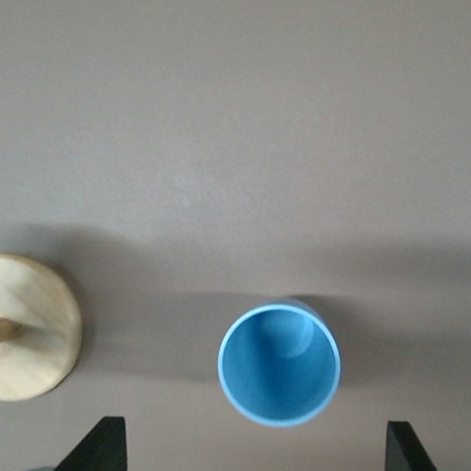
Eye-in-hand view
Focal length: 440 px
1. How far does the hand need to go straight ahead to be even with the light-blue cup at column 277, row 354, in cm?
21.9 centimeters
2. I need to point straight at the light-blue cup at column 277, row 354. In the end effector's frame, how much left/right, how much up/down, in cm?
right by 0.3 centimeters, then down by 2.2 centimeters
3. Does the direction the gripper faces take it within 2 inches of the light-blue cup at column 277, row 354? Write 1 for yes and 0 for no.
1
